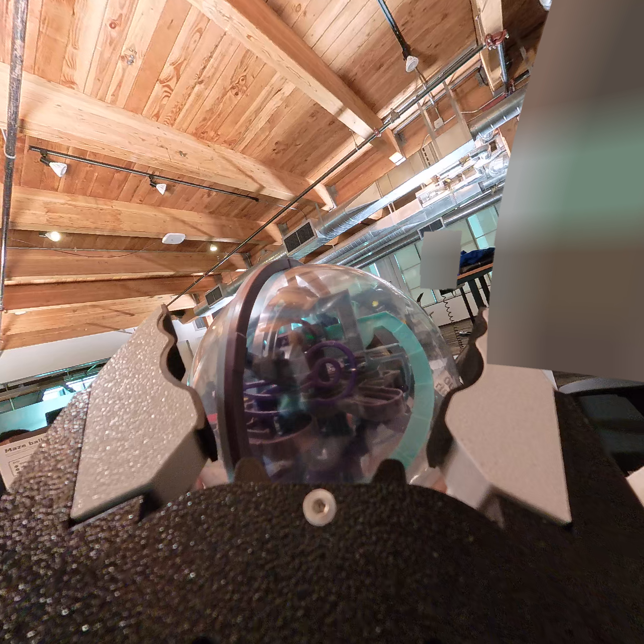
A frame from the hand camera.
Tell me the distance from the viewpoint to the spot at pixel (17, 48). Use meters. Estimated at 1.248 meters.
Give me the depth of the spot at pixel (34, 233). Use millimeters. Approximately 3189 millimeters.
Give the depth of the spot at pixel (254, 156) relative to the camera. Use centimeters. Roughly 324.1 centimeters.
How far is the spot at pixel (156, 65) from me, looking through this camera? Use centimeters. Looks like 199.2 centimeters.
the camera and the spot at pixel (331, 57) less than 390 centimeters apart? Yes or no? Yes.
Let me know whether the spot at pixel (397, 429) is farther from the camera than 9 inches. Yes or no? No.
